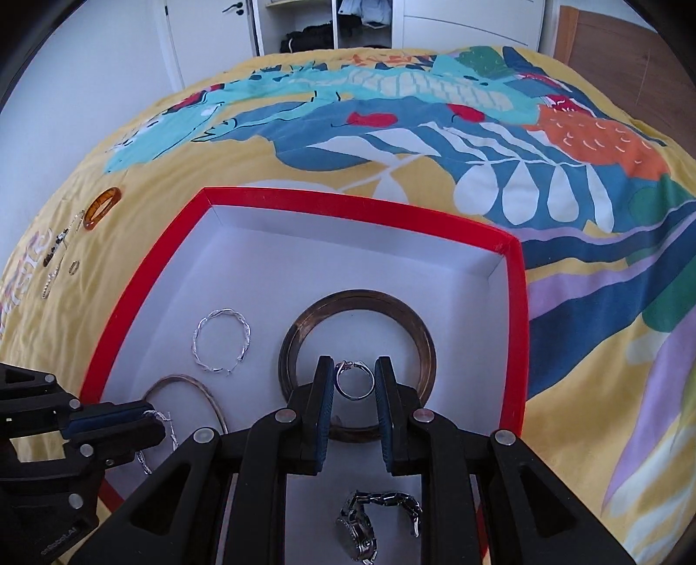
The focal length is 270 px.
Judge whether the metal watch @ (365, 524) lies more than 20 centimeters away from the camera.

no

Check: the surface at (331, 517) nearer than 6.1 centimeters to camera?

no

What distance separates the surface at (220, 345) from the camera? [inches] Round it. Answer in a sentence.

From where the picture was taken, the surface at (220, 345) is about 5 inches away.

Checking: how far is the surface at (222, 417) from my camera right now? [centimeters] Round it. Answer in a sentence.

The surface at (222, 417) lies at roughly 11 centimeters from the camera.

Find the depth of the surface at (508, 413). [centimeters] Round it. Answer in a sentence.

The depth of the surface at (508, 413) is 9 centimeters.

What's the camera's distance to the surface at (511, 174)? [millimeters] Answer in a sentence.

In camera coordinates, the surface at (511, 174) has a depth of 200 millimeters.

